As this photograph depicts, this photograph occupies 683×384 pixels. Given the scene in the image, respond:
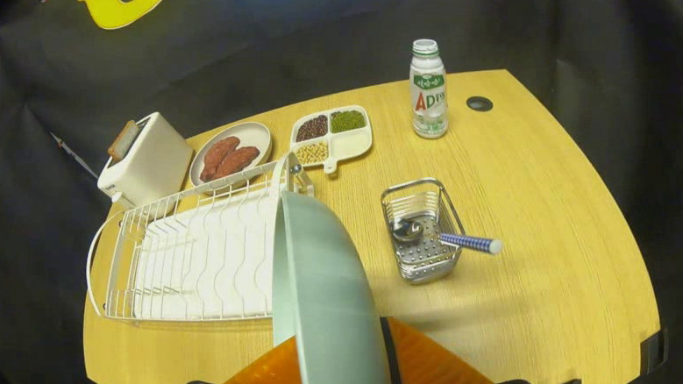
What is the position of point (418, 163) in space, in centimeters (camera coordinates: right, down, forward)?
(12.4, -5.4, 45.3)

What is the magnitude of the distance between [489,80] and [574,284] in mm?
544

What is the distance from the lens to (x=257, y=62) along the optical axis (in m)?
0.645

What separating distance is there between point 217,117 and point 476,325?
833 millimetres

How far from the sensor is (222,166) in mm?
556

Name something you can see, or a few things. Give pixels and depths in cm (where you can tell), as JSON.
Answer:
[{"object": "white toaster", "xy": [145, 159], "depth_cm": 47.7}, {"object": "white wire dish rack", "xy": [187, 259]}, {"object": "small metal basket", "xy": [419, 233], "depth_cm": 34.1}, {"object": "small bottle", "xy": [429, 90], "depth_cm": 39.0}, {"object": "pale green plate", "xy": [331, 321]}, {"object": "wooden table", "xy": [555, 233], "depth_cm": 30.7}]

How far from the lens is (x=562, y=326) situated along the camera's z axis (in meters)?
0.226

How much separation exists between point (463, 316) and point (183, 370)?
16.30 inches

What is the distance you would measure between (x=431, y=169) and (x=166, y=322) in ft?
1.739

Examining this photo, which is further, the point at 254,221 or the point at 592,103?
the point at 592,103

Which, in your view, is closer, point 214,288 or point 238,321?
point 238,321

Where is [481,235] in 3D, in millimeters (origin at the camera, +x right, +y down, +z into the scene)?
(184, 64, 343)

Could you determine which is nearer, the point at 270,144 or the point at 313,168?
the point at 313,168

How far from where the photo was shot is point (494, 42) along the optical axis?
61.3cm

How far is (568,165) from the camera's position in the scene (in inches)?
14.44

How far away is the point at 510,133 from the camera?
1.458ft

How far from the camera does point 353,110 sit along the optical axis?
0.568m

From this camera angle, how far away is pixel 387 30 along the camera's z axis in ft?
1.975
